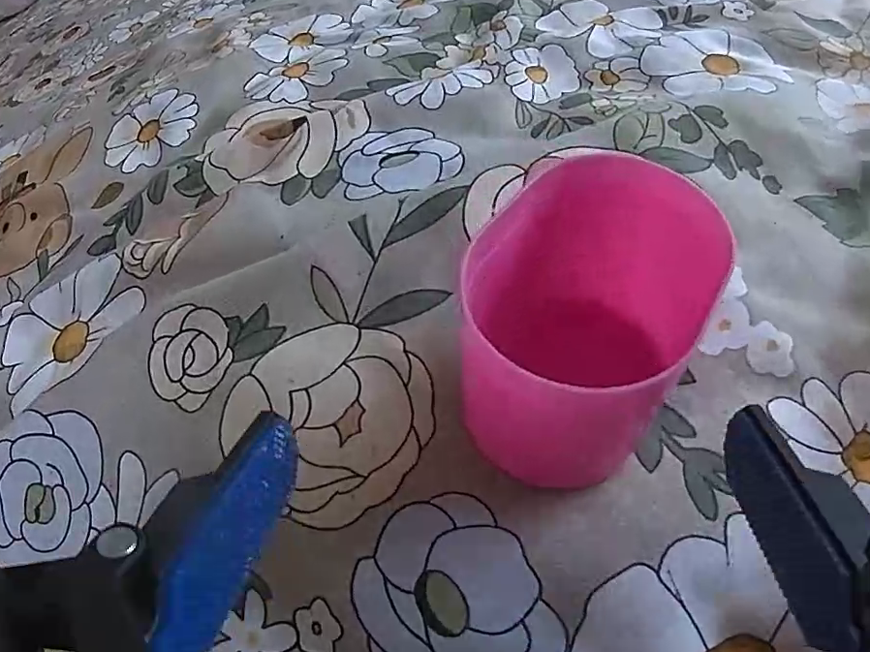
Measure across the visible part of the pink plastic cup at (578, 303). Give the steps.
Physical span ≈ 8.4 cm
Edges: (497, 467), (650, 161)
Span in pixels = √((650 - 497)² + (467 - 161)²) = 342 px
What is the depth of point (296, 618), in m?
0.119
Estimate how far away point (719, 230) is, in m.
0.130
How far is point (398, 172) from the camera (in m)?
0.233
